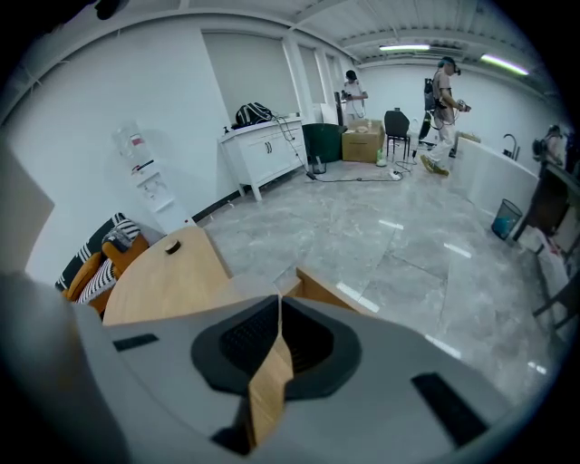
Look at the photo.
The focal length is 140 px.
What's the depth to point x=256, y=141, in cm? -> The camera is 126.2 cm from point x=256, y=141.
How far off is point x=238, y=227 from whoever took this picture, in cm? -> Roughly 123.7 cm.
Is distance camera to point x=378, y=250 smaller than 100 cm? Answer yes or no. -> Yes.
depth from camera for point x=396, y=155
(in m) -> It's roughly 1.912 m from the lens.
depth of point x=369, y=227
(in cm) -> Approximately 85.2 cm.
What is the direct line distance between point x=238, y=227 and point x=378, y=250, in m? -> About 1.111 m.
